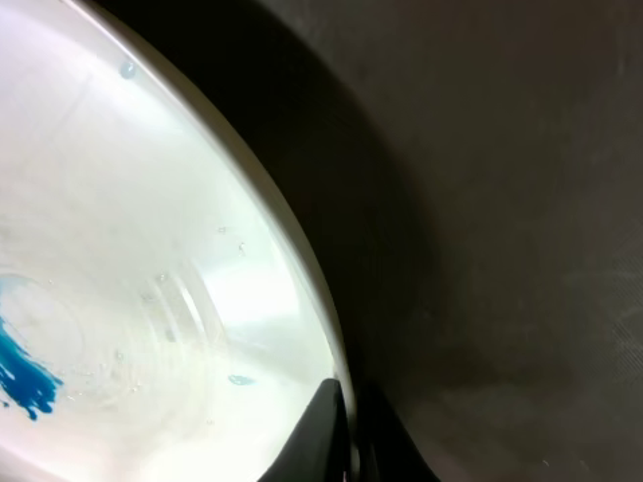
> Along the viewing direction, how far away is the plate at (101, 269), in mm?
111mm
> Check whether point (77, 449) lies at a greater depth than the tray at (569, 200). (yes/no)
yes
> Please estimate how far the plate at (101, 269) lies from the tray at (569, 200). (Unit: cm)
10.5cm
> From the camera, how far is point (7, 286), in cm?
12.4cm
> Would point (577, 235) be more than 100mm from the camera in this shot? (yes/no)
no
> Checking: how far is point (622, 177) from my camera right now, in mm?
68mm
